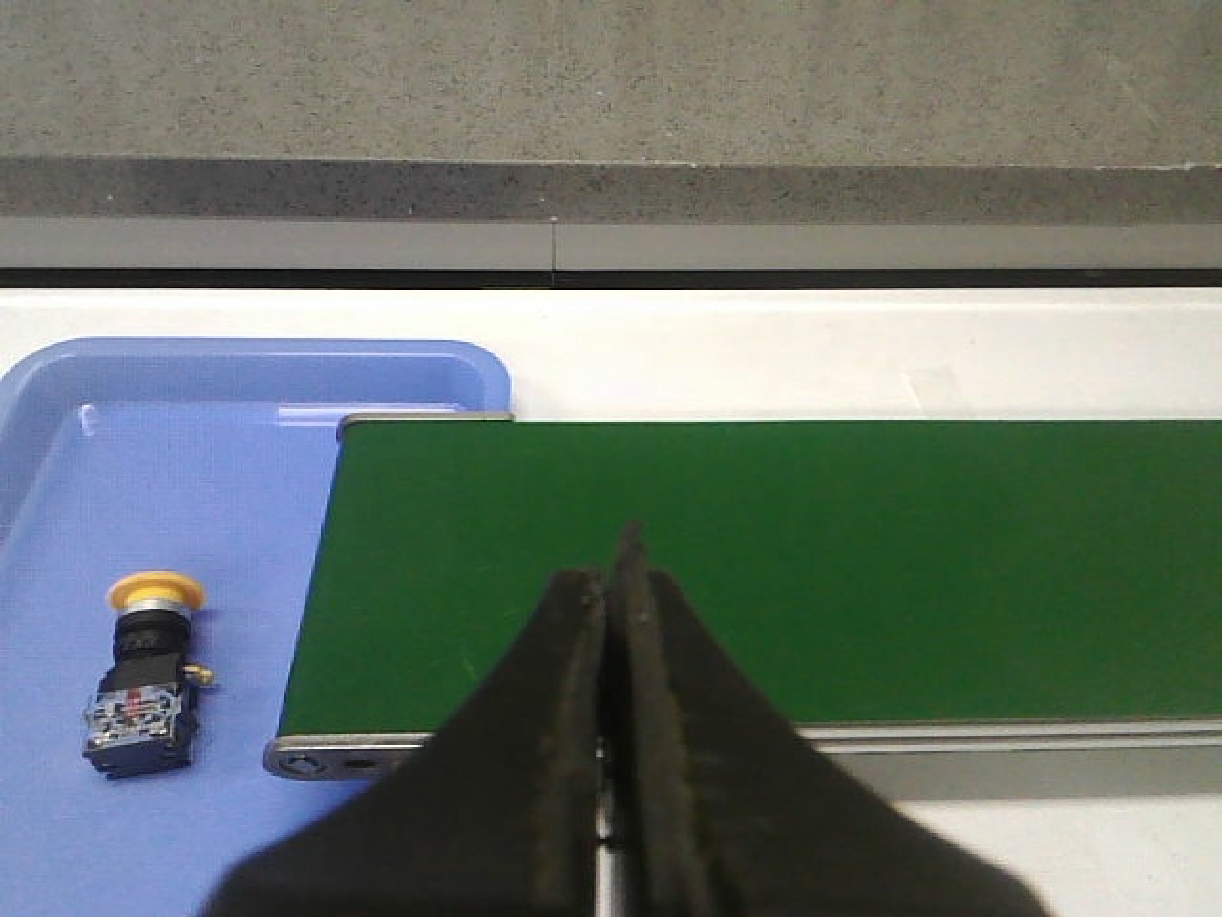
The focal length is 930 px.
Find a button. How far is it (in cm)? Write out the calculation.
Pixel: (147, 669)
Edges: (109, 668), (201, 687)
Apparent size = √((201 - 109)² + (687 - 668)²) = 94 px
True size ≈ 3.7 cm
Depth = focal length · true size / apparent size = 930 · 3.7 / 94 = 36.6 cm
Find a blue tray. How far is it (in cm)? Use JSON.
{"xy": [115, 459], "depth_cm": 48.3}
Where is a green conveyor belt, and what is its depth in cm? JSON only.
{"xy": [802, 564], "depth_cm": 38.5}
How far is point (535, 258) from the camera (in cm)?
59.0
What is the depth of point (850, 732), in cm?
34.2
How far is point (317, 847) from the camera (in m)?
0.06
